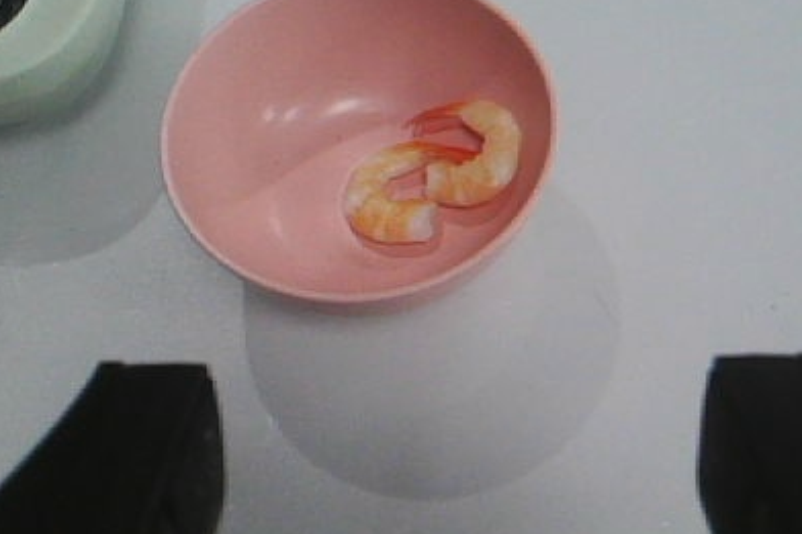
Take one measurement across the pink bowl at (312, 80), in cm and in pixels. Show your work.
Actual span: about 13.1 cm
Edge pixels: (162, 137), (553, 137)
Apparent span = 553 - 162 = 391 px
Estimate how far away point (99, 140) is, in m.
0.41
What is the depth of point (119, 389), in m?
0.10
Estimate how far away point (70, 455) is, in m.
0.09
